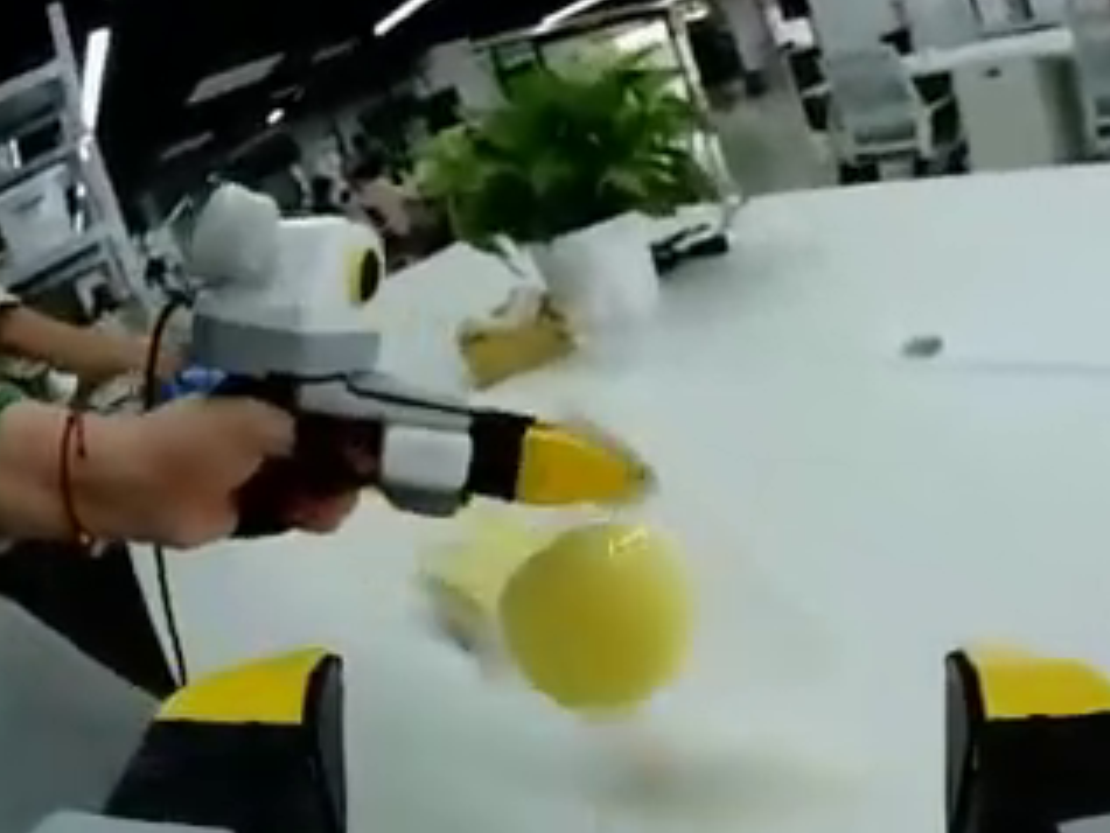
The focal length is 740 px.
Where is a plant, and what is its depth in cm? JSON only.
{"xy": [586, 141], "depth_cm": 84.3}
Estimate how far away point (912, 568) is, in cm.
36.9
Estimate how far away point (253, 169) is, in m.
5.182
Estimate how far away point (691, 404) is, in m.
0.655
